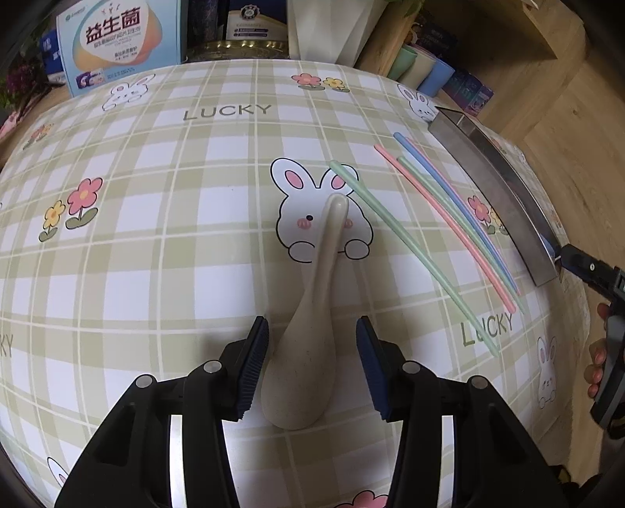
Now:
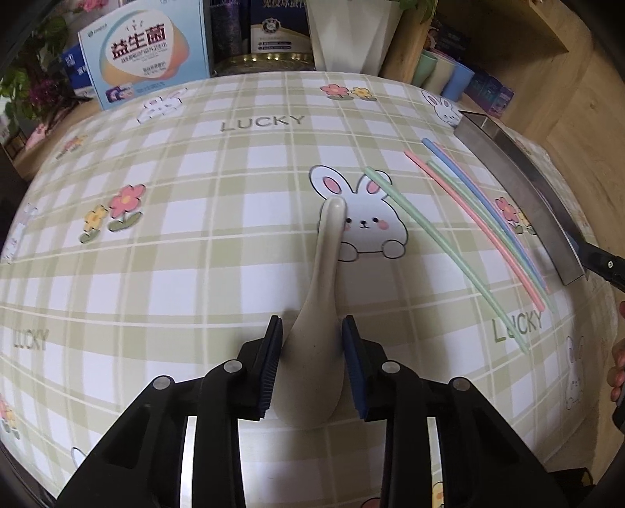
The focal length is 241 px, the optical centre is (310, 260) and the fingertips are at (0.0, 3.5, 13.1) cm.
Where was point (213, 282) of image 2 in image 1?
[167, 284]
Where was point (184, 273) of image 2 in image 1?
[138, 274]
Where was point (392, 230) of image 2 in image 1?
[356, 228]
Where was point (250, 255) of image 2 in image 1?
[204, 255]
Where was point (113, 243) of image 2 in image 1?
[70, 242]
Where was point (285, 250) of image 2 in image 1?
[240, 250]
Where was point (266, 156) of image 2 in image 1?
[226, 147]
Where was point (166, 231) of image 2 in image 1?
[120, 229]
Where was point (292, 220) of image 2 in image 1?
[250, 217]
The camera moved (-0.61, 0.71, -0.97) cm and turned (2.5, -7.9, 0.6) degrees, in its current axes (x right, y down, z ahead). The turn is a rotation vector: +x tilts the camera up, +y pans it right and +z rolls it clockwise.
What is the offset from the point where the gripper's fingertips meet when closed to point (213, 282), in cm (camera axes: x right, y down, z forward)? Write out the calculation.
In image 1: (167, 284)
Lens distortion: too large to triangulate
Depth ≈ 14.6 cm
Right of the camera ≈ -6.2 cm
Down from the camera ≈ 1.4 cm
Offset = (right, down, depth) − fingertips = (-6.2, 1.4, 14.6) − (0.0, 3.5, 13.1) = (-6.2, -2.1, 1.5) cm
Between the fingers? no
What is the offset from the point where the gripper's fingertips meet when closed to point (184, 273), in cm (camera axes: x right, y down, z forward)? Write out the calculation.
In image 1: (138, 274)
Lens distortion: too large to triangulate
Depth ≈ 14.6 cm
Right of the camera ≈ -8.5 cm
Down from the camera ≈ 0.9 cm
Offset = (right, down, depth) − fingertips = (-8.5, 0.9, 14.6) − (0.0, 3.5, 13.1) = (-8.5, -2.6, 1.5) cm
Between the fingers? no
